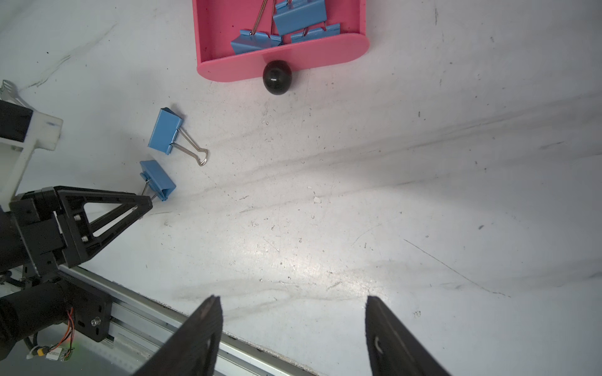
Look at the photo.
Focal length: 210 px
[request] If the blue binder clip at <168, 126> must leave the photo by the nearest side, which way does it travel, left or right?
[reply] left
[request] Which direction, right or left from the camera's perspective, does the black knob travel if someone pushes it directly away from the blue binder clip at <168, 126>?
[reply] right
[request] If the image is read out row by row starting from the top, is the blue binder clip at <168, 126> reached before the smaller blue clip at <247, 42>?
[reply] no
